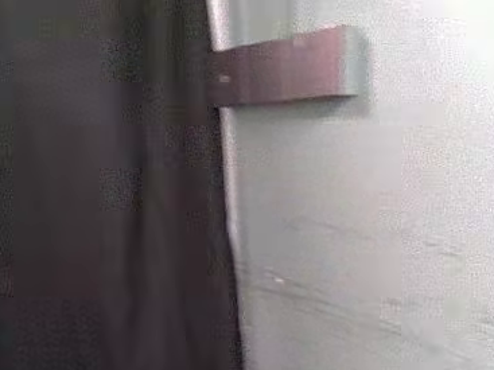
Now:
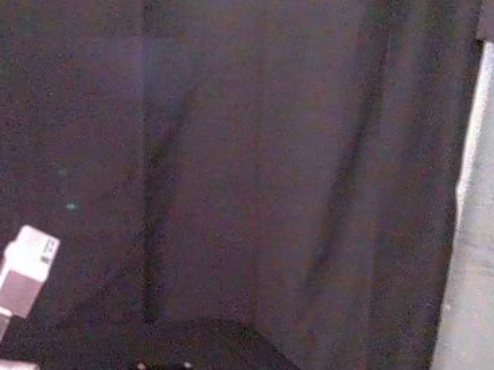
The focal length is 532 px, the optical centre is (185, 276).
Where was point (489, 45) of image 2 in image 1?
[225, 109]
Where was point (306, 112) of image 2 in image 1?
[86, 189]
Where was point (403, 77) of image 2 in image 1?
[163, 146]
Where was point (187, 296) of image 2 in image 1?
out of view
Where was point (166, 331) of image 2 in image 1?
out of view
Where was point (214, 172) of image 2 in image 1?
[14, 258]
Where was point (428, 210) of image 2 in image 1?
[211, 253]
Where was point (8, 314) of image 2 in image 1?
out of view
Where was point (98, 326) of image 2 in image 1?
out of view
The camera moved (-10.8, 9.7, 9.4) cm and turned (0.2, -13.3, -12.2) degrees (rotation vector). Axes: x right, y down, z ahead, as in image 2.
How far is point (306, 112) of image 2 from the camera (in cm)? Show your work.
Match in image 1: (86, 189)
Lens distortion: small
With the camera's turn undone = (86, 189) rotated by (-0.2, 13.3, 12.2) degrees = (230, 186)
Disparity in x = 230 − 306 = -76 px
Pixels from centre = 230 − 185 = 45 px
Depth = (focal length × move right − pixels from centre × move ahead) ÷ disparity = (532 × (-10.8) − 45 × 9.4) ÷ (-76) = (-5745.6 − 423) ÷ (-76) = -6168.6 ÷ (-76) = 81.2 cm
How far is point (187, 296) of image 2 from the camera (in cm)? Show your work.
Match in image 1: out of view, so can't triangulate
Depth ≈ 89.0 cm
